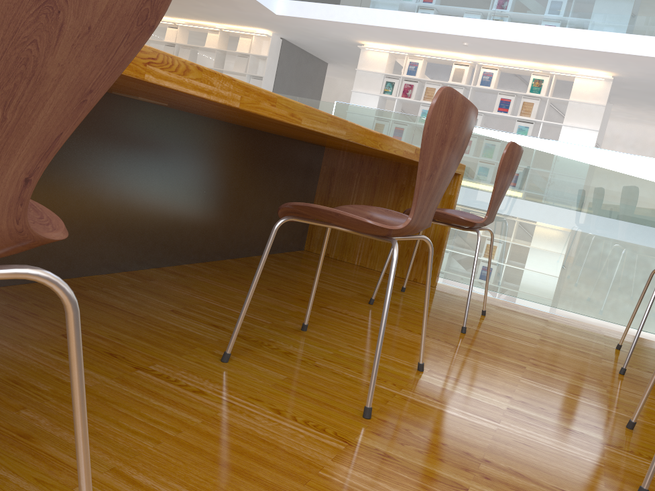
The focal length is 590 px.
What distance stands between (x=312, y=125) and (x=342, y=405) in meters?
0.62

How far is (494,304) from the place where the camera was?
2779 millimetres

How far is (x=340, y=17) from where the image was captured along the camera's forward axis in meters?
8.15

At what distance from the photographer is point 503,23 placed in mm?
7276

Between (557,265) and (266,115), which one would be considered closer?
(266,115)

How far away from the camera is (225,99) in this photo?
3.37ft

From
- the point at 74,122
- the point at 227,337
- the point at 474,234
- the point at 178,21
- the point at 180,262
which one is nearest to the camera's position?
the point at 74,122

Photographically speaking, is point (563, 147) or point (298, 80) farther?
point (298, 80)

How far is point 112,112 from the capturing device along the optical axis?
5.77 feet

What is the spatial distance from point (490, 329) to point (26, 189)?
6.62 ft

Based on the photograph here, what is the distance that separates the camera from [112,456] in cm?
90

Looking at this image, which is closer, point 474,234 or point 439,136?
point 439,136

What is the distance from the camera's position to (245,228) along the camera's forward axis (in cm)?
258

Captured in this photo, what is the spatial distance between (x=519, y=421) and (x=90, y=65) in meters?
1.25

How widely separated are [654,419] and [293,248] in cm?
185

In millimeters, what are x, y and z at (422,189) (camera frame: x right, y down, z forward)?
(202, -119, 1273)

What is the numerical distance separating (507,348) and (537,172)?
112 cm

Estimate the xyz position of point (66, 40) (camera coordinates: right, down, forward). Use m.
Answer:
(-0.19, -0.15, 0.43)

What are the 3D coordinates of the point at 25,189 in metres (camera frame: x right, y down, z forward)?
(-0.23, -0.04, 0.45)

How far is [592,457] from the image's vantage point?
1.27 metres

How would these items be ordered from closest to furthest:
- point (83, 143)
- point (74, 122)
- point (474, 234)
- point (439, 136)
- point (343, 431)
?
point (74, 122) < point (343, 431) < point (439, 136) < point (83, 143) < point (474, 234)

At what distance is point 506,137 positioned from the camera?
2.85 m

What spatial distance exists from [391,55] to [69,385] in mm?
8905
